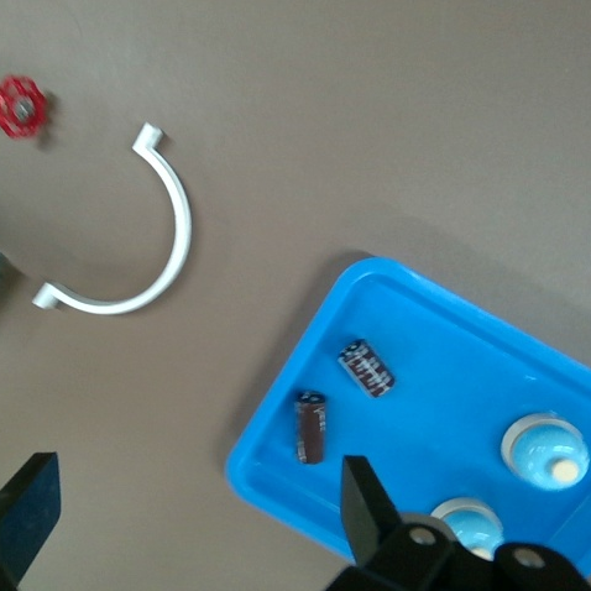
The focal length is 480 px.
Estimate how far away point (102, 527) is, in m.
0.52
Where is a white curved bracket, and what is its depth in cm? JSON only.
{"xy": [55, 293], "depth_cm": 44.4}
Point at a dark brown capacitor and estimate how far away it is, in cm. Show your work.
Position in the image: (309, 406)
Endpoints: (310, 391), (310, 463)
Size in pixels = 463 - 391 = 72 px
True size ~ 6.5 cm
Distance = focal length * true size / size in pixels = 480 * 6.5 / 72 = 43.3 cm
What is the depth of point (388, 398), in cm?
44.7
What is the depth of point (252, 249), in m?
0.44
